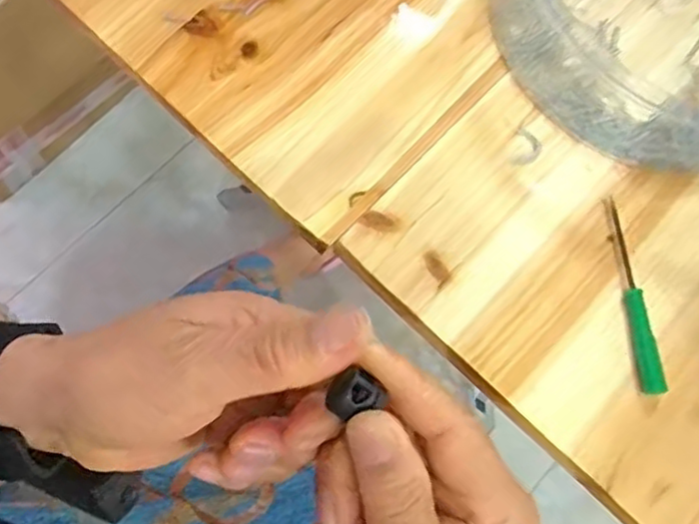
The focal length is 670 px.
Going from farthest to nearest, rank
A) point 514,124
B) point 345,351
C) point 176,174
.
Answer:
point 176,174
point 514,124
point 345,351

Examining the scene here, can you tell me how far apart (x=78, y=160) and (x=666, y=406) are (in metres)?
1.051

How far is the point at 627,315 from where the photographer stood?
33.9cm

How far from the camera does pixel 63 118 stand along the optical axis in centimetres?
107.0

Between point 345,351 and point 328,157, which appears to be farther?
point 328,157

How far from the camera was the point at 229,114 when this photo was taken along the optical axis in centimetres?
33.9

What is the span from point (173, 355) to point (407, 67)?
0.741 feet

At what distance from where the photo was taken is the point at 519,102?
36.8 cm

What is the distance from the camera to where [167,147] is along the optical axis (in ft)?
3.725

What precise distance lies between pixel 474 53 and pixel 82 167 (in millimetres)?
937

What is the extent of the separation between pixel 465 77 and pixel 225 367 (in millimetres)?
233

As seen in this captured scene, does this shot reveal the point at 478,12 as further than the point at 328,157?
Yes

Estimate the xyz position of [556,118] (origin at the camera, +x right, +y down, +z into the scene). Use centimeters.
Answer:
(10.6, -7.5, 36.9)

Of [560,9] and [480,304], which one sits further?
[560,9]

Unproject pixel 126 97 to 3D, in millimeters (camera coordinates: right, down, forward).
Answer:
(-401, -295, 1153)

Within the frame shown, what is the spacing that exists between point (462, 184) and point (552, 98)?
2.68 inches

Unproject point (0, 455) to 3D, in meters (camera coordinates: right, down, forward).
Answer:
(-0.136, 0.076, 0.243)

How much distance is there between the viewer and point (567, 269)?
1.128ft

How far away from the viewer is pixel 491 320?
32.9cm

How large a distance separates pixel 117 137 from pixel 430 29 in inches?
35.13

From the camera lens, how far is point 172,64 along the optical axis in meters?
0.343

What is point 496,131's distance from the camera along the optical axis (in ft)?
1.183

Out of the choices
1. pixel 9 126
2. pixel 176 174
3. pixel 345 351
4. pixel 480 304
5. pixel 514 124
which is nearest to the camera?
pixel 345 351
